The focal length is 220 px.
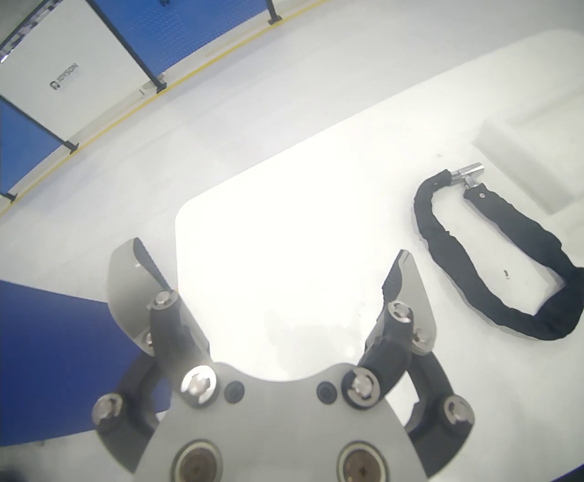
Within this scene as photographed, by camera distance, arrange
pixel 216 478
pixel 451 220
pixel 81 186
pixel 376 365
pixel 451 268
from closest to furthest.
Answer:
pixel 216 478, pixel 376 365, pixel 451 268, pixel 451 220, pixel 81 186

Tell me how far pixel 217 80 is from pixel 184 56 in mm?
717

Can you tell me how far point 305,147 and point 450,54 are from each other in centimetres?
176.1

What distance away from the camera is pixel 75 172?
2321mm

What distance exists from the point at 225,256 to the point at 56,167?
3.698 m

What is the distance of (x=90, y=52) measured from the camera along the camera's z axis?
77.25 inches

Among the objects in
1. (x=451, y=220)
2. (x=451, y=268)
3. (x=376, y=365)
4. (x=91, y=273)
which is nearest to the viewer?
(x=376, y=365)

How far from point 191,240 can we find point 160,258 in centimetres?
111.5

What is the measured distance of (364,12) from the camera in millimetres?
1838

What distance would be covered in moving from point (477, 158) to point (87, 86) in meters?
3.420

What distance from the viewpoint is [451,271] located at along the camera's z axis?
27.5 centimetres

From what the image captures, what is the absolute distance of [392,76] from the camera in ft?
4.676

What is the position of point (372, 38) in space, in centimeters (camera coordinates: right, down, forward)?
(71.7, -163.4, 165.2)

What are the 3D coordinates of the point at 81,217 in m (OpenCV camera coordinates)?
(-1.852, -0.222, 1.912)

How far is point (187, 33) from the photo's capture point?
86.30 inches

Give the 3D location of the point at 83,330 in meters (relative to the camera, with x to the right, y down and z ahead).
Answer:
(-0.635, 0.283, 0.656)

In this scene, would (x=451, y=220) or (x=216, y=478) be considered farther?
(x=451, y=220)

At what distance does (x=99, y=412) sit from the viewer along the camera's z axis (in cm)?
6.4

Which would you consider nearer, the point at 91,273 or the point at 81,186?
the point at 91,273

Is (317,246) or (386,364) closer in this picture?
(386,364)

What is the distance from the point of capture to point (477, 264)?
276 millimetres

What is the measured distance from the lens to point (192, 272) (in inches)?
16.96

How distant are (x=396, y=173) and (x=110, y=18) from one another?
313.3cm
